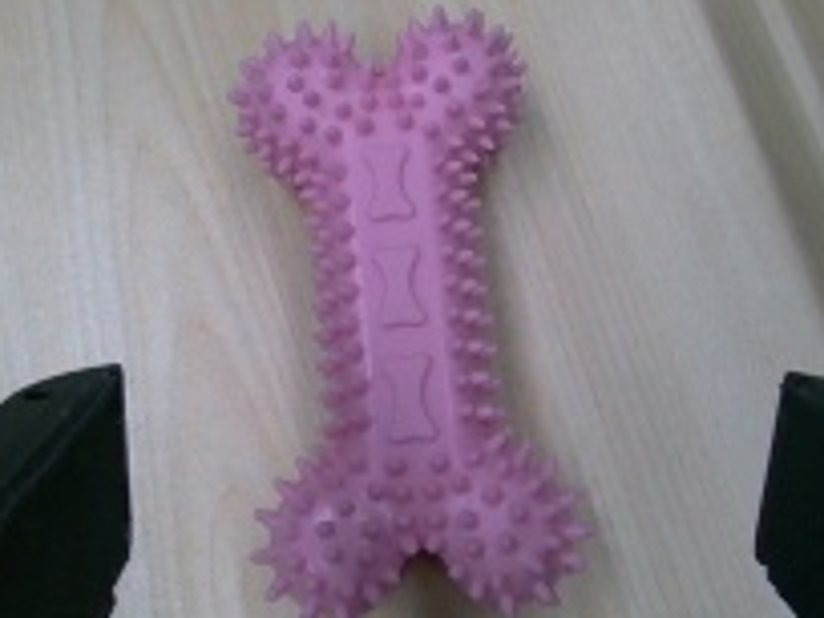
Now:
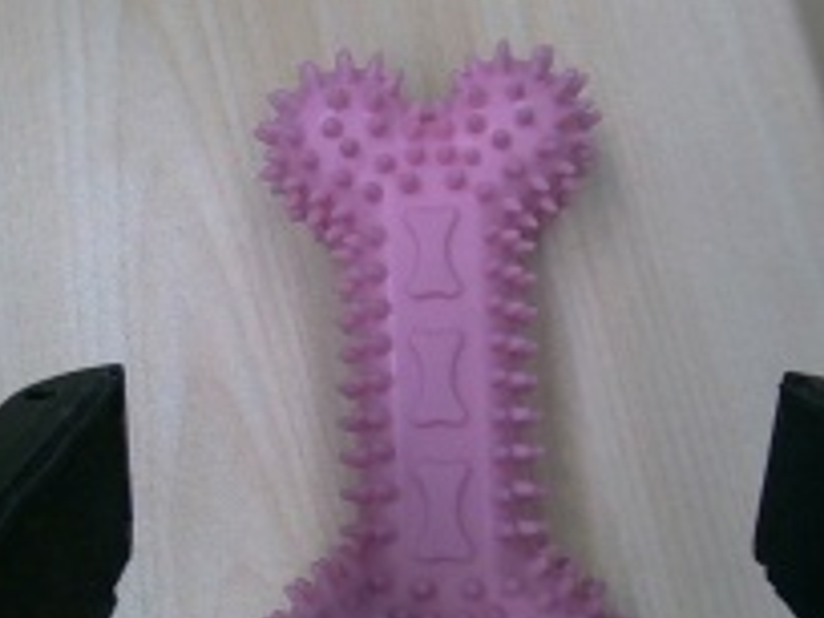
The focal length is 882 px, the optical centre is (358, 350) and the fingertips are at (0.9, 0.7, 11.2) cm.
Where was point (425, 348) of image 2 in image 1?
[386, 261]
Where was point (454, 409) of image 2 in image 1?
[414, 312]
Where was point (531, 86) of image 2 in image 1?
[464, 40]
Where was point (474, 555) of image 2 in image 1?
[439, 434]
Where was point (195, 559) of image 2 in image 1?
[192, 486]
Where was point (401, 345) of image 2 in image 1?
[365, 260]
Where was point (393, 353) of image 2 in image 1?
[359, 268]
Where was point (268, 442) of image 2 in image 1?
[252, 375]
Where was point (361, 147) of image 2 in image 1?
[322, 98]
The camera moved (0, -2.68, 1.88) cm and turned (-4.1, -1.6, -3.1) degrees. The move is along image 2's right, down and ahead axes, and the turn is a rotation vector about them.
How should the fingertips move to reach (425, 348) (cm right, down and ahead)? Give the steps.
Same point in image 1: (386, 261)
Lens distortion: small
With the camera's turn undone = (386, 261) rotated by (4.1, 1.6, 3.1) degrees = (418, 199)
Shift in y = 199 − 348 = -149 px
Pixels from centre = 199 − 350 = -151 px
Depth = (focal length × move down − pixels from centre × move ahead) / shift = (882 × (-2.68) − (-151) × 1.88) / (-149) = (-2363.76 − (-283.88)) / (-149) = -2079.88 / (-149) = 14.0 cm
Right of the camera = (x − centre x) × depth / focal length = (425 − 358) × 14.0 / 882 = 1.1 cm
Down from the camera = (y − centre y) × depth / focal length = (348 − 350) × 14.0 / 882 = 0.0 cm
Offset = (right, down, depth) − fingertips = (1.1, 0.0, 14.0) − (0.9, 0.7, 11.2) = (0.2, -0.7, 2.8) cm
Between the fingers? no
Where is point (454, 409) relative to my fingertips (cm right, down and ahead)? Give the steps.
Same point in image 1: (414, 312)
Lens distortion: small
With the camera's turn undone = (414, 312) rotated by (4.1, 1.6, 3.1) degrees = (443, 252)
Shift in y = 252 − 409 = -157 px
Pixels from centre = 252 − 350 = -98 px
Depth = (focal length × move down − pixels from centre × move ahead) / shift = (882 × (-2.68) − (-98) × 1.88) / (-157) = (-2363.76 − (-184.24)) / (-157) = -2179.52 / (-157) = 13.9 cm
Right of the camera = (x − centre x) × depth / focal length = (454 − 358) × 13.9 / 882 = 1.5 cm
Down from the camera = (y − centre y) × depth / focal length = (409 − 350) × 13.9 / 882 = 0.9 cm
Offset = (right, down, depth) − fingertips = (1.5, 0.9, 13.9) − (0.9, 0.7, 11.2) = (0.6, 0.2, 2.7) cm
Between the fingers? no
